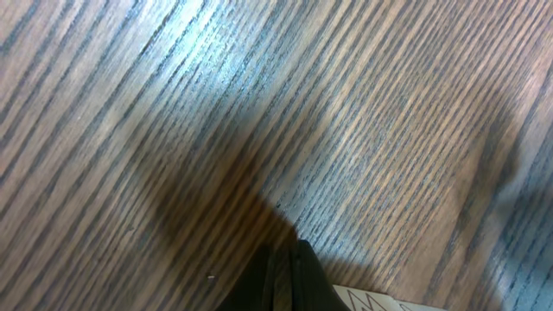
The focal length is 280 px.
point column 433, row 280 depth estimate (cm): 10.8
point column 176, row 250 depth estimate (cm): 9.1
point column 189, row 170 depth estimate (cm): 8.9
point column 487, row 97 depth estimate (cm): 10.2
